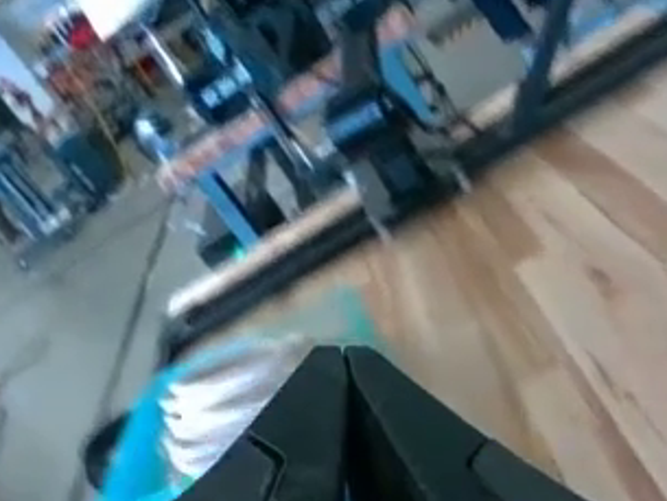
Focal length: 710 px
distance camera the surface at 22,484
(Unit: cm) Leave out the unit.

289.1

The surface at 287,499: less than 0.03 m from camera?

No

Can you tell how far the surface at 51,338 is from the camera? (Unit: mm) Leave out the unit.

4304

